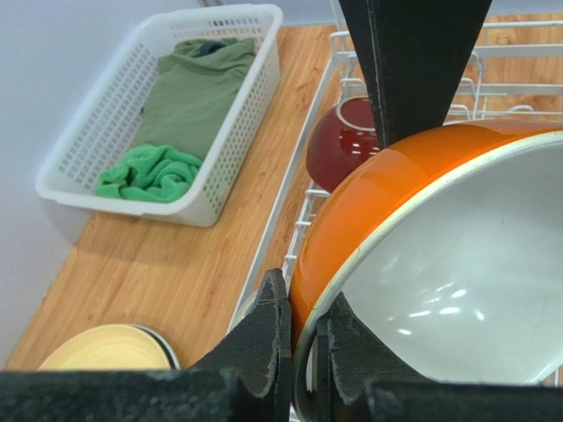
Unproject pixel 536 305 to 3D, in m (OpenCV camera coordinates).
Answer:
(0.092, 0.034, 0.161)

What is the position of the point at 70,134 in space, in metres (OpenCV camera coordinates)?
(-0.292, -0.105, 0.666)

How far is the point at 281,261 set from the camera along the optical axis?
1.827ft

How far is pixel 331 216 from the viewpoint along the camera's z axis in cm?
12.1

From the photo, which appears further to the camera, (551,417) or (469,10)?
(469,10)

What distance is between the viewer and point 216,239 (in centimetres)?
61.0

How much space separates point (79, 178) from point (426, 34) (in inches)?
24.51

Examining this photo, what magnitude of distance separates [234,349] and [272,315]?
0.020 meters

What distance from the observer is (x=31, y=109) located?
0.626 meters

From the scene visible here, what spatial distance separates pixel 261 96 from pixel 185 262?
24.9 centimetres

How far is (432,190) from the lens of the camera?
0.097 meters

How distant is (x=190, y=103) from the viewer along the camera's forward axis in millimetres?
708

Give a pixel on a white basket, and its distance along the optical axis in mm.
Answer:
(96, 139), 694 mm

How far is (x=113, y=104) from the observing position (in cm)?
71.6

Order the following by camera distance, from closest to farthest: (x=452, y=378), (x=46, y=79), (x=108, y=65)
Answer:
1. (x=452, y=378)
2. (x=46, y=79)
3. (x=108, y=65)

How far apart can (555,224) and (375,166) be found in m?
0.072

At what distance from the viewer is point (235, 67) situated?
70.7 centimetres

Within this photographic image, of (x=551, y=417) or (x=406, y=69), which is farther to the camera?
(x=406, y=69)
